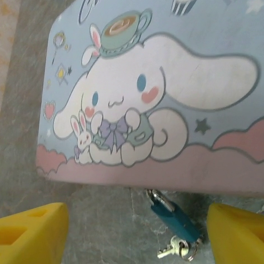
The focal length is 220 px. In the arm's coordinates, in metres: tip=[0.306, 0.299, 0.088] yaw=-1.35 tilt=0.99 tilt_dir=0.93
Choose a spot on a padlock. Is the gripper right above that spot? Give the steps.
Padlock: at (176, 219)
Going straight down, the gripper lands at: (212, 202)
Offset right in the picture ≈ -0.010 m
Offset up in the picture ≈ -0.008 m
Picture right, in the arm's axes = (cos(yaw), sin(yaw)) = (cos(-1.35), sin(-1.35)) = (0.219, -0.976)
Picture up, in the arm's axes = (-sin(yaw), cos(yaw)) = (0.976, 0.219)
Move = offset right * picture right + offset up * picture up = -0.010 * (0.219, -0.976) + (-0.008) * (0.976, 0.219) = (-0.010, 0.008) m
New position = tip + move = (0.306, 0.299) + (-0.010, 0.008) = (0.296, 0.307) m
Length of the move = sqrt((-0.010)^2 + 0.008^2) = 0.013 m
Lined up (within 0.02 m)? 0.013 < 0.02, so yes
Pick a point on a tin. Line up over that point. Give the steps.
Tin: at (179, 83)
Going straight down, the gripper lands at: (212, 202)
Offset right in the picture ≈ 0.026 m, ignoring height (the point only appears left of the landing spot because of the viewpoint)
Offset up in the picture ≈ 0.049 m
Picture right, in the arm's axes = (cos(yaw), sin(yaw)) = (cos(-1.35), sin(-1.35)) = (0.219, -0.976)
Picture up, in the arm's axes = (-sin(yaw), cos(yaw)) = (0.976, 0.219)
Move = offset right * picture right + offset up * picture up = 0.026 * (0.219, -0.976) + 0.049 * (0.976, 0.219) = (0.054, -0.015) m
New position = tip + move = (0.306, 0.299) + (0.054, -0.015) = (0.360, 0.284) m
Length of the move = sqrt(0.054^2 + (-0.015)^2) = 0.056 m
Already lined up (within 0.02 m)? 0.056 >= 0.02, so no
